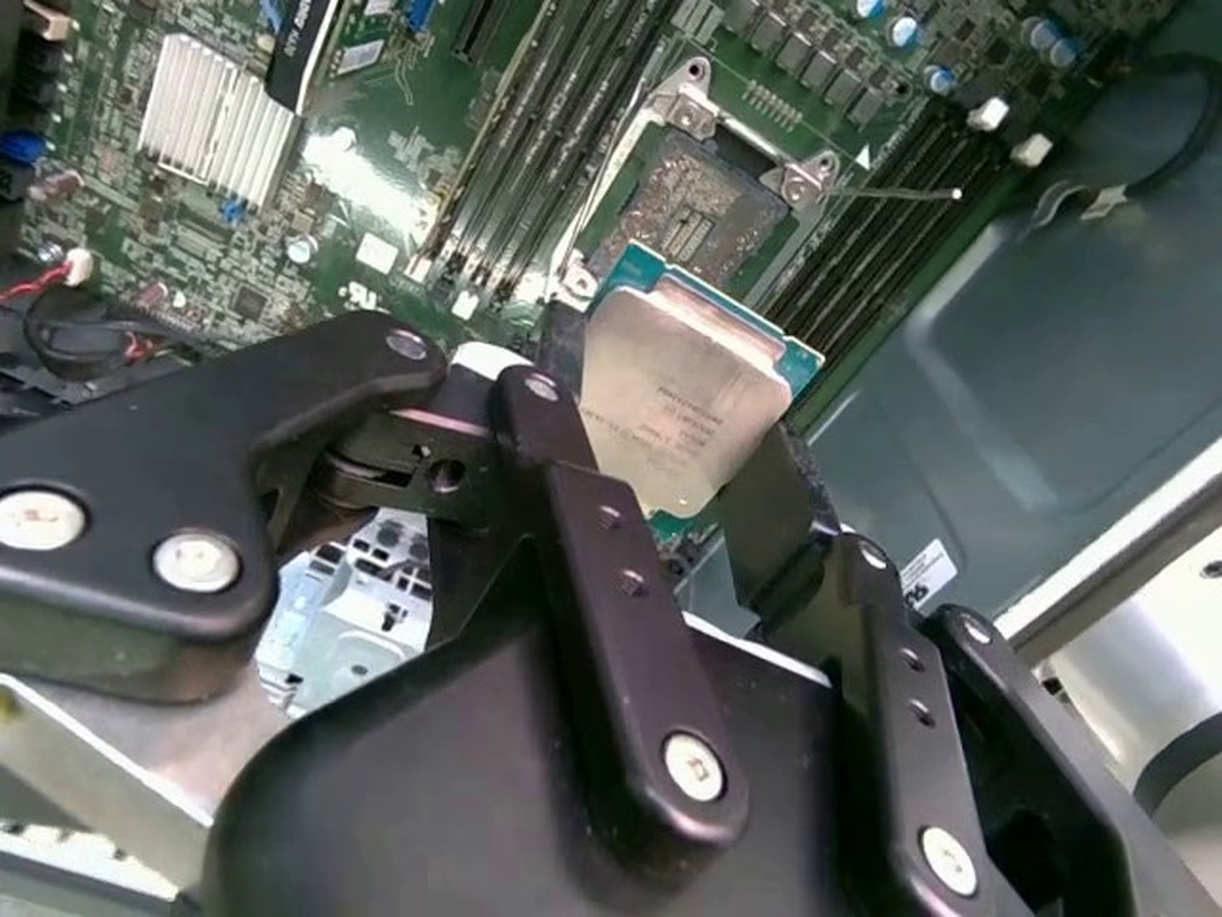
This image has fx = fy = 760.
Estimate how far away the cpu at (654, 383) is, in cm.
15.3
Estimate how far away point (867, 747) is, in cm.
7.8
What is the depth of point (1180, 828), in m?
0.31
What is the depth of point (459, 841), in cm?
5.4
